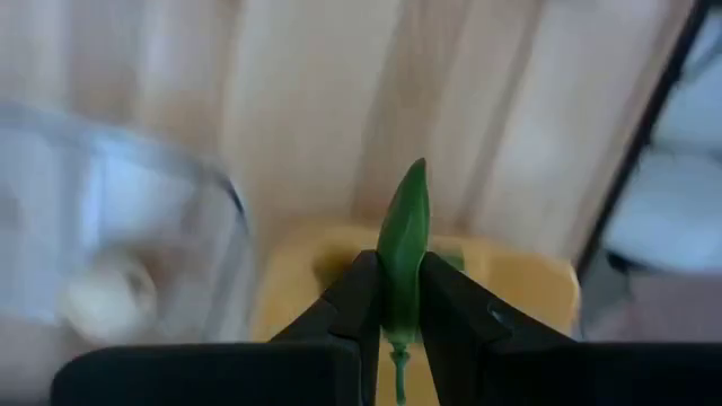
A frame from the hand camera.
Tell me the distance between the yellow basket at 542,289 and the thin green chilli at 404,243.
approx. 19.7 centimeters
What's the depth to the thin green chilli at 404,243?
approx. 9.9 centimeters
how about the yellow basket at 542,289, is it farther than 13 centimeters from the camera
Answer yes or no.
yes
